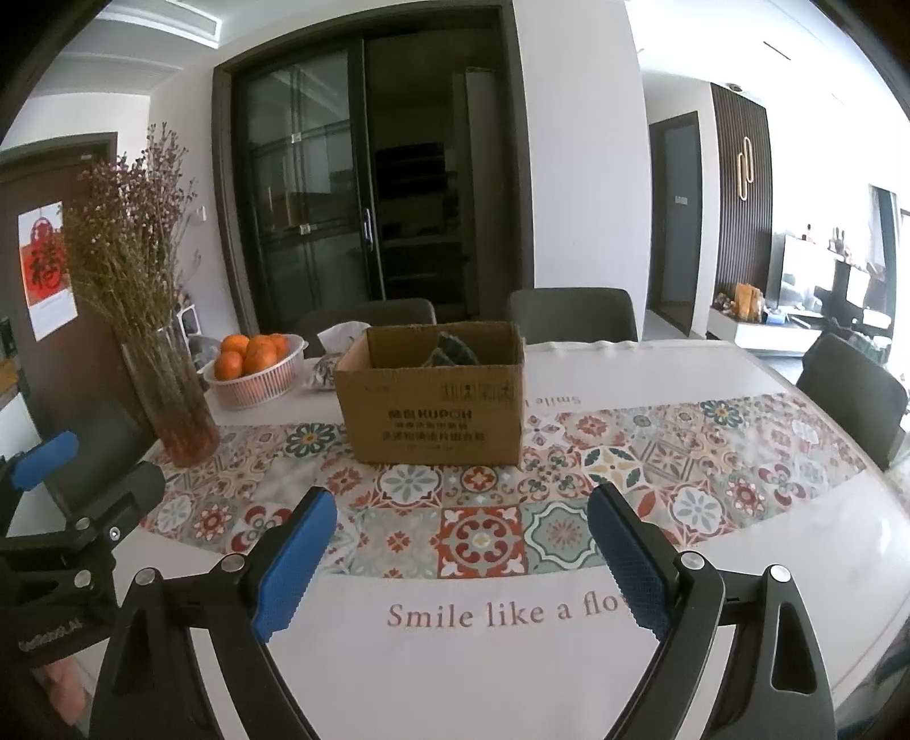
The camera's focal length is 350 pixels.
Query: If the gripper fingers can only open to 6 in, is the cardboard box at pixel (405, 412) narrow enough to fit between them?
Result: nope
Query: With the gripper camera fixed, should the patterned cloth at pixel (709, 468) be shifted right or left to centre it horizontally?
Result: left
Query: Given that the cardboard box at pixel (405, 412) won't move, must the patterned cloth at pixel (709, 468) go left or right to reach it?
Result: left
